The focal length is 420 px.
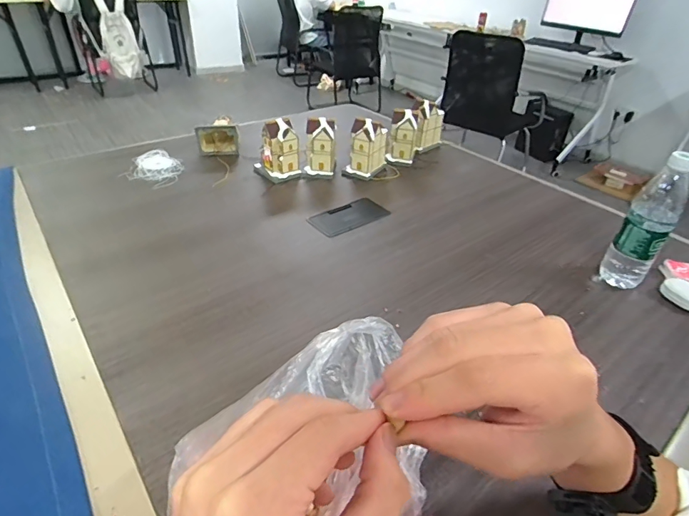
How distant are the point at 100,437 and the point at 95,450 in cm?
1.3

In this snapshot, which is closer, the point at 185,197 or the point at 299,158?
the point at 185,197

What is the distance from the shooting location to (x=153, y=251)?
72.2 centimetres

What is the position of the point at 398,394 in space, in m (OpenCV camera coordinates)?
(0.025, 0.063, 0.192)

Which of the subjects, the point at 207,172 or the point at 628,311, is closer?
the point at 628,311

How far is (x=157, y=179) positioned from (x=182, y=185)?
59mm

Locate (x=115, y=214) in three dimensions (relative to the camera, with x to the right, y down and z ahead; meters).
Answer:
(-0.444, -0.084, 0.806)

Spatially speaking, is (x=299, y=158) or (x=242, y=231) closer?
(x=242, y=231)

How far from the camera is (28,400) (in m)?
0.470

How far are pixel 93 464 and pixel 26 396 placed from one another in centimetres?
13.4

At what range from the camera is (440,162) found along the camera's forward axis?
3.682 ft

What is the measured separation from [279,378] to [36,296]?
44.3cm

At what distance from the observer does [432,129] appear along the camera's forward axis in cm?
113.7

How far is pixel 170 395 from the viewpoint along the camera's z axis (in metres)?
0.490

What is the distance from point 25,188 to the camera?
867 millimetres

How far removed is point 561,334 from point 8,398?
571mm

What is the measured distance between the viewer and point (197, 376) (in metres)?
0.511

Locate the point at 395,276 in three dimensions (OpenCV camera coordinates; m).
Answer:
(0.085, 0.032, 0.696)

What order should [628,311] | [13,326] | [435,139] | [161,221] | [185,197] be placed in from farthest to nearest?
[435,139], [185,197], [161,221], [628,311], [13,326]

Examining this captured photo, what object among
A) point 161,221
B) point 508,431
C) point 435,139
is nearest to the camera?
point 508,431

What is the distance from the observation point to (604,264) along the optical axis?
717 millimetres

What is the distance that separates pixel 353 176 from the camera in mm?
1008

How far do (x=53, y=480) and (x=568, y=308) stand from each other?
2.275 feet
